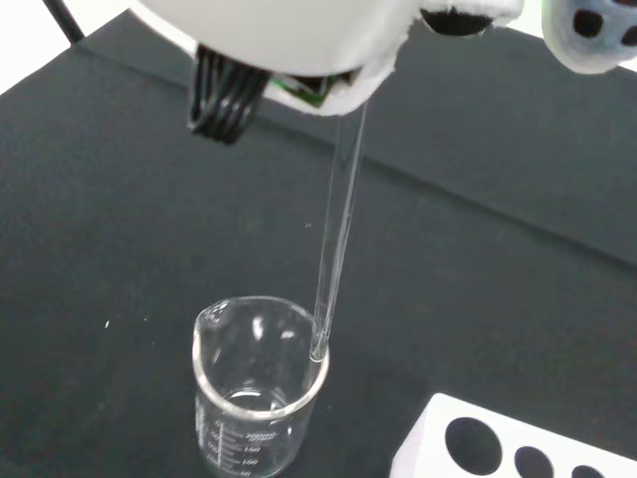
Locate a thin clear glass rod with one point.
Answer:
[336,233]

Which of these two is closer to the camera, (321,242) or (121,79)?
(321,242)

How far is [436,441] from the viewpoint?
30.1 cm

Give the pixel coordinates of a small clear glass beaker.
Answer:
[258, 383]

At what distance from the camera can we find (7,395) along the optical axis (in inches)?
14.67

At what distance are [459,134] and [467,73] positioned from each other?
11.3 centimetres

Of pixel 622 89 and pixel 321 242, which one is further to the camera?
pixel 622 89

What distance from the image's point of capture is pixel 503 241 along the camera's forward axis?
0.52 metres

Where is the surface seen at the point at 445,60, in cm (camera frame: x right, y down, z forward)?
(14.0, -20.3, 68.9)

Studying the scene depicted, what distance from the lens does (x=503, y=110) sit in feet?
2.11

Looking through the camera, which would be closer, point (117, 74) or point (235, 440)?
point (235, 440)

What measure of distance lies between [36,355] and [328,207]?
24.3 centimetres

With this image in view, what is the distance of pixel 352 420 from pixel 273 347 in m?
0.09

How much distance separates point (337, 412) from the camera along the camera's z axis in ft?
1.30

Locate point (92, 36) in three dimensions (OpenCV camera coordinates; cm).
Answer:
(-23.2, -20.7, 62.2)

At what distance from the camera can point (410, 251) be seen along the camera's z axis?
1.625 feet

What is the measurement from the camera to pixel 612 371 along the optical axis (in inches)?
17.67

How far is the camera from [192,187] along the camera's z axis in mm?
507

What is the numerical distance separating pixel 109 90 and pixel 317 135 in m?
0.20
